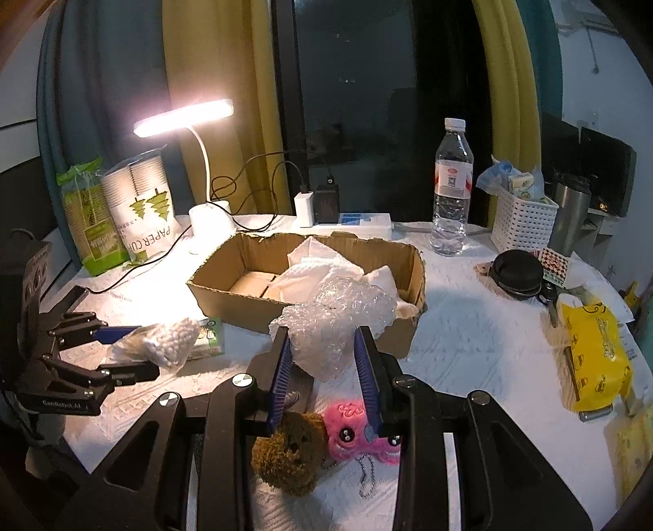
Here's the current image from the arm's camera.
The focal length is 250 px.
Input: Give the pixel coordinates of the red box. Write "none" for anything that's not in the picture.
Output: none
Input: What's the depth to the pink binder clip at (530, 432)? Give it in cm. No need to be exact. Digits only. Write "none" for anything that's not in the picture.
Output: none
